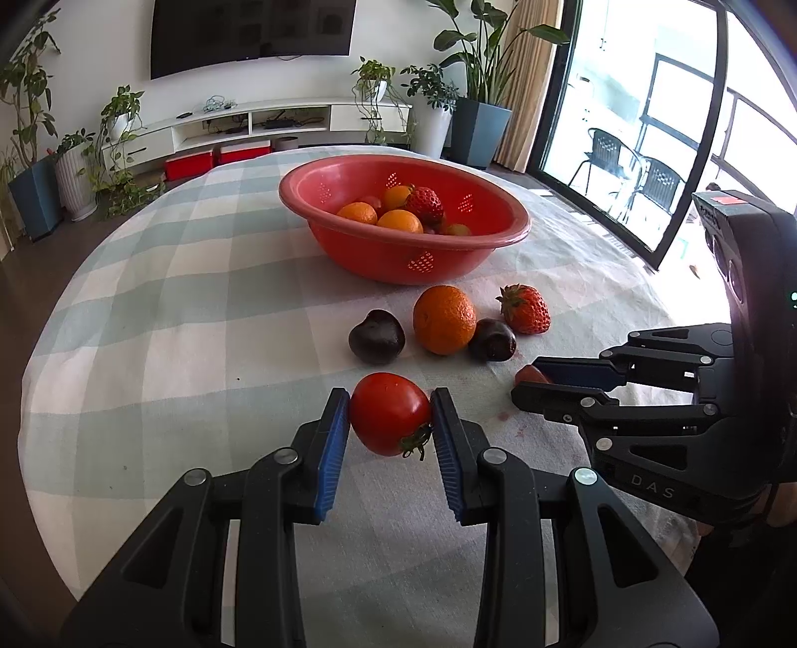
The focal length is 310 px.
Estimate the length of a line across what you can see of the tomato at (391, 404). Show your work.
Real size ~ 3.2 cm
Edges: (386, 456), (394, 374)
Size in pixels = sqrt((394 - 386)**2 + (456 - 374)**2) = 82 px
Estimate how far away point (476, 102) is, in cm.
202.4
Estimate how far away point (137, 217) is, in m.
0.284
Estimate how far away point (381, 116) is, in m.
2.152
